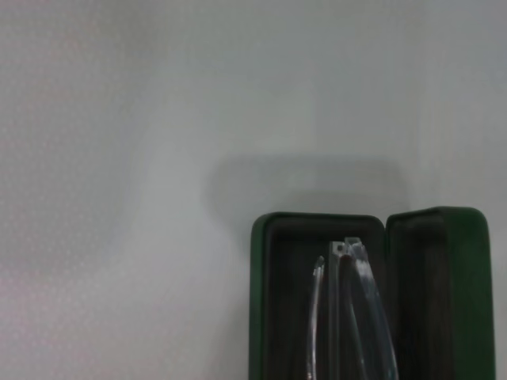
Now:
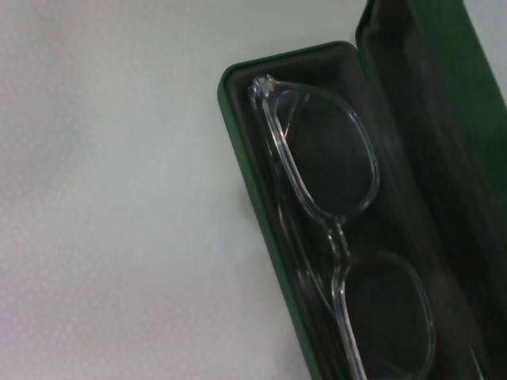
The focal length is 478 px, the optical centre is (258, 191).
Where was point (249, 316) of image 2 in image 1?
out of view
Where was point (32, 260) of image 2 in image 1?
[40, 336]
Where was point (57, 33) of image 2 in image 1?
[134, 130]
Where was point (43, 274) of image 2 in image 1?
[47, 352]
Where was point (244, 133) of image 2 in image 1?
[266, 275]
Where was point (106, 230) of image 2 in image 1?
[115, 325]
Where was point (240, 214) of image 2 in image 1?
[236, 341]
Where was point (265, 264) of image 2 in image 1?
out of view
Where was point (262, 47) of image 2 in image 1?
[304, 192]
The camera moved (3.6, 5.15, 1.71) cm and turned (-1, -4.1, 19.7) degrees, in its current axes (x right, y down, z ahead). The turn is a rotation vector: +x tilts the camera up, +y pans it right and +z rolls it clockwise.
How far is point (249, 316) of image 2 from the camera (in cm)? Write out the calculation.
In image 1: out of view, so can't triangulate
Estimated depth ≈ 19.6 cm
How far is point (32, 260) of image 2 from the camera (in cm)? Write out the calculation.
In image 1: (40, 336)
Lens distortion: small
Without the rotation = (40, 336) rotated by (1, 4.1, -19.7) degrees = (138, 381)
Disparity in y = 381 - 260 = 121 px
Pixels from centre = 381 - 191 = 190 px
Depth = (focal length × move down - pixels from centre × move ahead) / disparity = (478 × 5.15 - 190 × 1.71) / 121 = (2461.7 - 324.9) / 121 = 2136.8 / 121 = 17.7 cm
